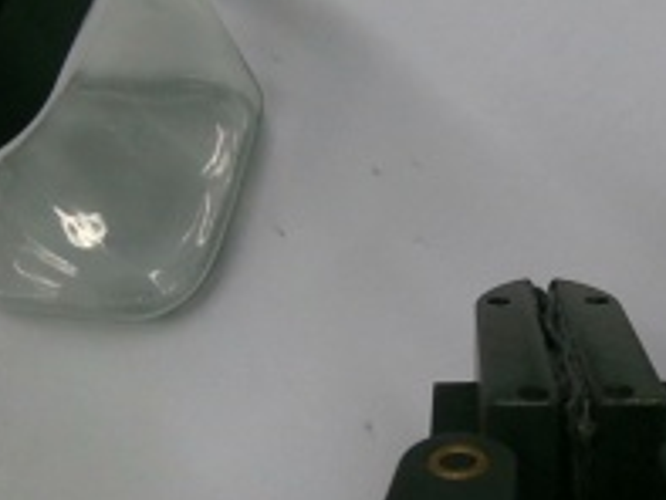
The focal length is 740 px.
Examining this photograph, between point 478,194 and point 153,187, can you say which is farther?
point 153,187

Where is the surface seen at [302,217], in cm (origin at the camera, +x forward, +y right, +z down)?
(18.3, -0.6, -0.8)

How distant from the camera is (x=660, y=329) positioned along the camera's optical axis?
0.146 m

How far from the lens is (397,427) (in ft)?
0.504

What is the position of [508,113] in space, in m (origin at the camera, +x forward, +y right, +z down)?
(0.180, 0.044, -0.034)

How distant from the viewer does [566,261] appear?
0.159 meters

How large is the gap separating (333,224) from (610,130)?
0.071 meters

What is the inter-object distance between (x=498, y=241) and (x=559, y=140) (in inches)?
1.21

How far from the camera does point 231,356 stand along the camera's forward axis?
6.79 inches

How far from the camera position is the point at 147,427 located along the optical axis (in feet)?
0.559

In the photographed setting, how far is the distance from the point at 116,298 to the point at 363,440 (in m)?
0.071

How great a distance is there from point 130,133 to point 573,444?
0.165 metres

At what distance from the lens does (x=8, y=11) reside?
11.3 cm

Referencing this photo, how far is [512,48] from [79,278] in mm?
122

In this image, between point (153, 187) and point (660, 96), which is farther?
point (153, 187)

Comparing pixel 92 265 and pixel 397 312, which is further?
pixel 92 265

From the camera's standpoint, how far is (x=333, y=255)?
0.177 metres

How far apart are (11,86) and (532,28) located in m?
0.126

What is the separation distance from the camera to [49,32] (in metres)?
0.121

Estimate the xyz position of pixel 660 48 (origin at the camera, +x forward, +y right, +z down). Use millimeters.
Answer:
(176, 83, -51)

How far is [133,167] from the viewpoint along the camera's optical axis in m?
0.204
